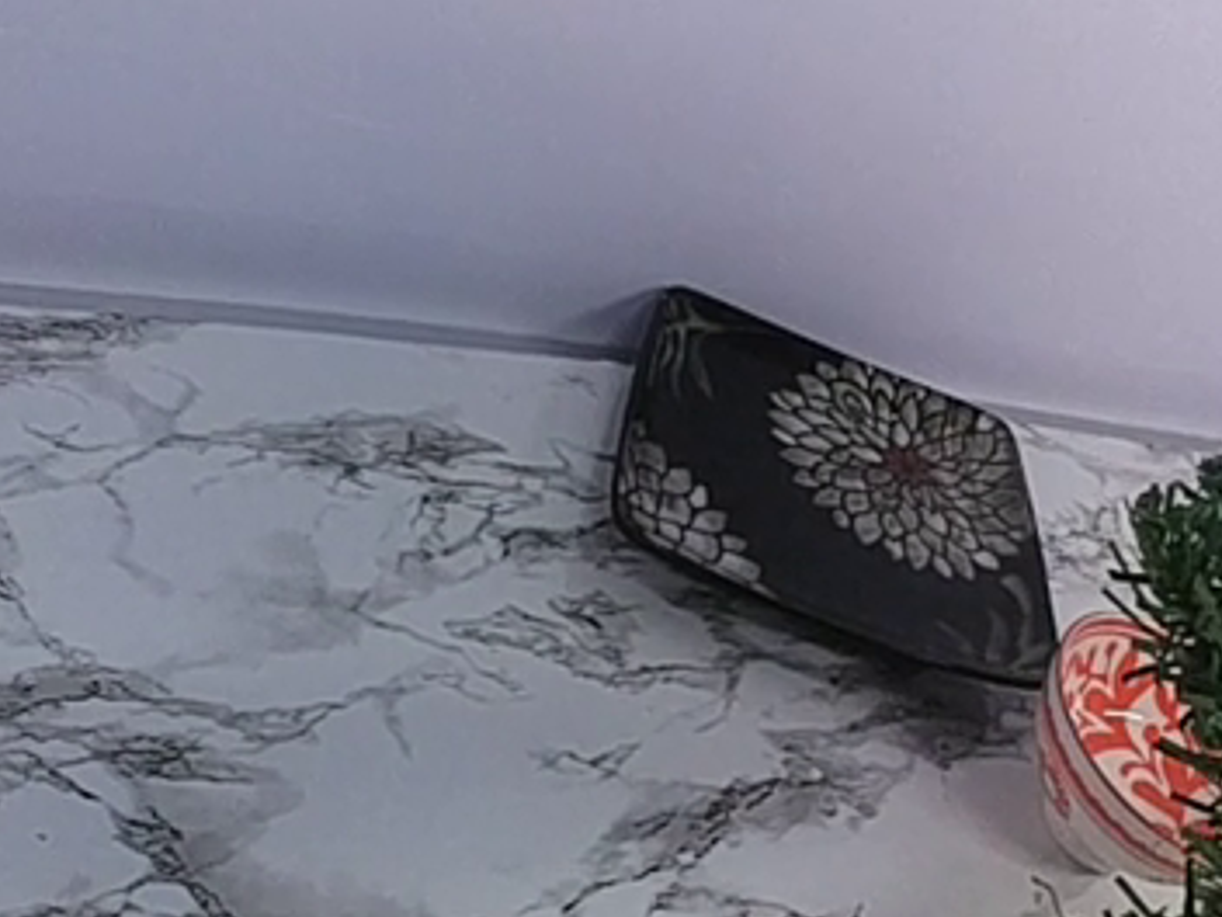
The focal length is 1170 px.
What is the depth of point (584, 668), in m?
0.394
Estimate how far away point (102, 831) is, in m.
0.288
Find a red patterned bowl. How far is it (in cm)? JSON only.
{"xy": [1126, 804], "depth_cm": 34.6}
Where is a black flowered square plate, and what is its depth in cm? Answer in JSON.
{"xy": [786, 467], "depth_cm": 50.4}
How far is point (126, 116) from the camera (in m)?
0.423
